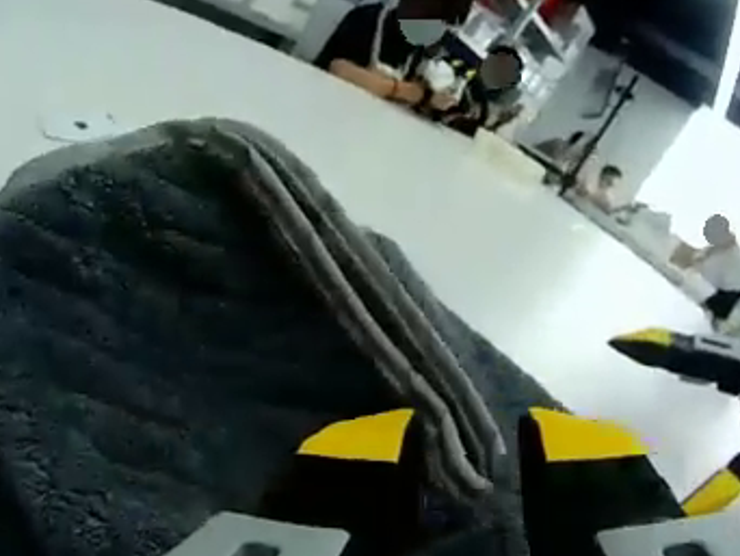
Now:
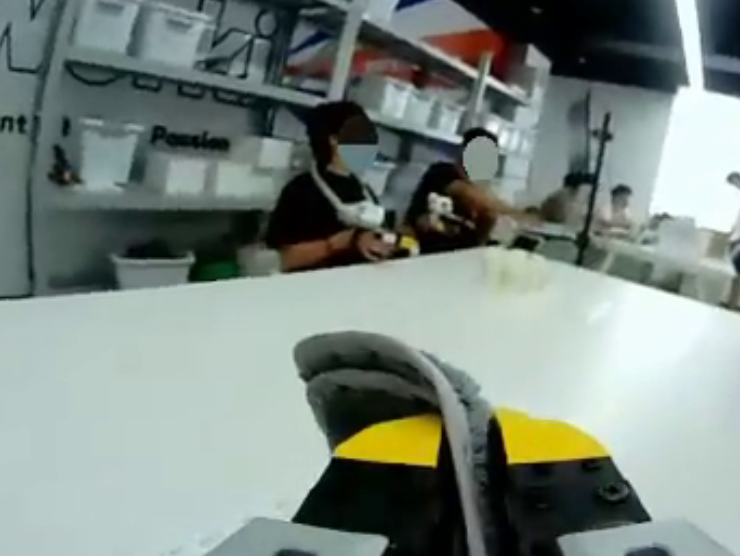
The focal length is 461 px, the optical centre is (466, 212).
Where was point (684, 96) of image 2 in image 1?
[703, 114]
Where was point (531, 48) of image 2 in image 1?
[582, 9]
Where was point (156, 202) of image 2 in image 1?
out of view
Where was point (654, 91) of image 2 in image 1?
[678, 98]
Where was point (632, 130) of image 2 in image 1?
[644, 124]
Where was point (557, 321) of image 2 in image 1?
[538, 206]
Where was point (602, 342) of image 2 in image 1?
[574, 238]
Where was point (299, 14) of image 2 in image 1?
out of view
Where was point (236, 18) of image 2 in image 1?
out of view
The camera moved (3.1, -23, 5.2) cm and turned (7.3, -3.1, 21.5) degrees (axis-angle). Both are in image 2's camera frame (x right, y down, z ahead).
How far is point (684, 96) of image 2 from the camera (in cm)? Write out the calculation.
Match in image 1: (703, 114)
Lens distortion: too large to triangulate
Estimated depth ≈ 578.7 cm
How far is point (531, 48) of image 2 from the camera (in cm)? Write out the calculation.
Match in image 1: (582, 9)
Lens distortion: too large to triangulate
Estimated depth ≈ 522.9 cm
